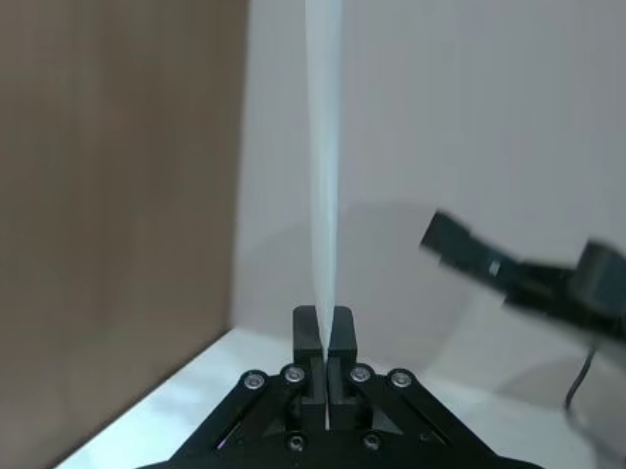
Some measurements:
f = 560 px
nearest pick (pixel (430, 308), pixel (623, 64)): Pixel (623, 64)
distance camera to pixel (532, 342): 73.0 cm
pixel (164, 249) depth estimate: 65.7 cm
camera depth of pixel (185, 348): 75.1 cm
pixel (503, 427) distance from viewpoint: 68.9 cm
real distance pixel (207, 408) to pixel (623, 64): 61.1 cm
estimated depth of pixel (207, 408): 66.5 cm
